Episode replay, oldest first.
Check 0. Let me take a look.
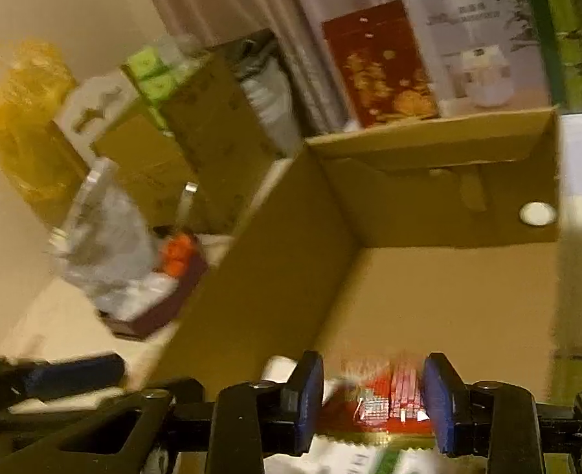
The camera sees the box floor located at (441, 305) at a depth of 37.7 cm.
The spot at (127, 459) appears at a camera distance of 6.8 cm.
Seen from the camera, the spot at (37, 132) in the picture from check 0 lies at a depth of 128.3 cm.
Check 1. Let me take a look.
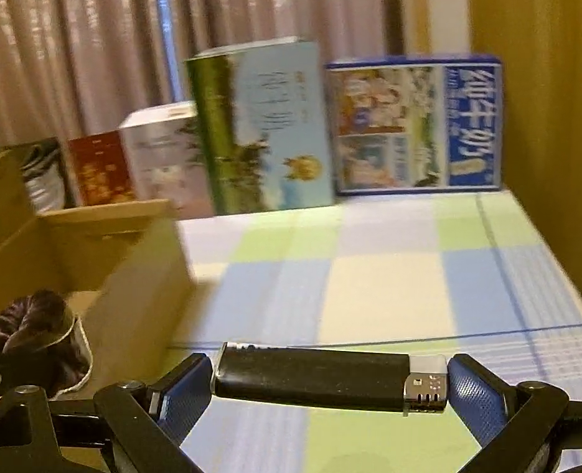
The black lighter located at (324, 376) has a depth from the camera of 13.6 cm.
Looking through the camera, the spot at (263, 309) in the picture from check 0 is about 35.7 cm away.
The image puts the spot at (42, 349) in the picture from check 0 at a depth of 123.3 cm.
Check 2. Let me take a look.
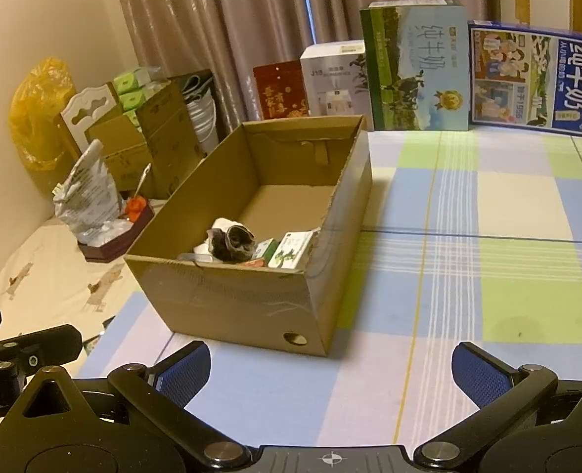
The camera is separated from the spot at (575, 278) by 36.6 cm.
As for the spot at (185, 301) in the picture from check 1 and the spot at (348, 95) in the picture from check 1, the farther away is the spot at (348, 95) in the picture from check 1.
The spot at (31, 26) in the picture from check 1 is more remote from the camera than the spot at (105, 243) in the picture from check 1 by 94.0 cm.
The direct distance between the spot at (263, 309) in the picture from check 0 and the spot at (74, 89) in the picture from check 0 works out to 130.8 cm.
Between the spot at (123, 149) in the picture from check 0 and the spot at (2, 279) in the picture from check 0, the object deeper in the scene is the spot at (2, 279) in the picture from check 0.
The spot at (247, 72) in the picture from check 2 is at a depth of 170.3 cm.
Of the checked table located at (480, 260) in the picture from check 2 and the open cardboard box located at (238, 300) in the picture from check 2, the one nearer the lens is the open cardboard box.
